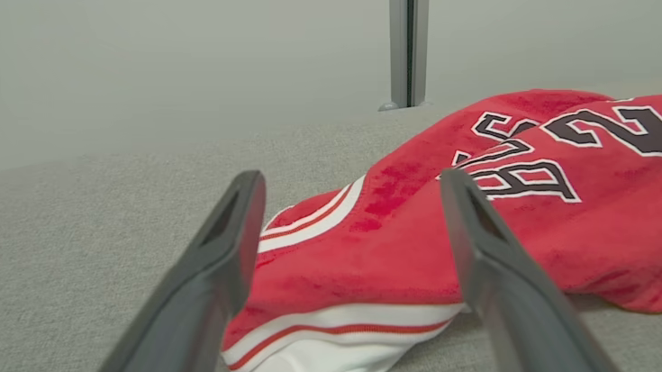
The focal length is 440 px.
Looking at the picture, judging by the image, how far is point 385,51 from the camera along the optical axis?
0.737m

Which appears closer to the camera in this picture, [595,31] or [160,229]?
[160,229]

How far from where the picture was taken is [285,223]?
260mm

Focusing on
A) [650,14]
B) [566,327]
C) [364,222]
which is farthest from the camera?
[650,14]

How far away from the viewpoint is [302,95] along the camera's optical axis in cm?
77.0

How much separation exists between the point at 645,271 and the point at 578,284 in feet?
0.120

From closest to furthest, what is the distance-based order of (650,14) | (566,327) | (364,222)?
(566,327)
(364,222)
(650,14)

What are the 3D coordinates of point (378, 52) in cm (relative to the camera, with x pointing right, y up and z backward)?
(8.4, 22.9, -73.8)

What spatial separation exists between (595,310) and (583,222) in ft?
0.147

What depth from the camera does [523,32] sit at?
0.720 m

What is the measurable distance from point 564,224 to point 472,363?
0.085 meters

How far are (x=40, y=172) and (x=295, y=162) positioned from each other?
0.840 ft

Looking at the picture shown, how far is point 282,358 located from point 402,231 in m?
0.080

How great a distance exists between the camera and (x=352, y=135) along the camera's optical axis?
41.5cm

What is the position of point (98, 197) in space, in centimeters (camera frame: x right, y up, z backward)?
(-18.5, -0.9, -36.6)

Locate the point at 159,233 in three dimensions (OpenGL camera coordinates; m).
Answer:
(-0.115, -0.032, -0.309)

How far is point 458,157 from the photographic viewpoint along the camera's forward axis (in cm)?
27.5

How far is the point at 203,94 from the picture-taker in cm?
75.4

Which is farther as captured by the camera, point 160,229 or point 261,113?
point 261,113

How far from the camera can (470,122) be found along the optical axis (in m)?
0.299

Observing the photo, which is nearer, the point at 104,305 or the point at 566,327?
the point at 566,327

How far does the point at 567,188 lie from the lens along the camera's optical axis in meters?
0.230

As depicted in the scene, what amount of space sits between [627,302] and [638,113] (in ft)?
0.406
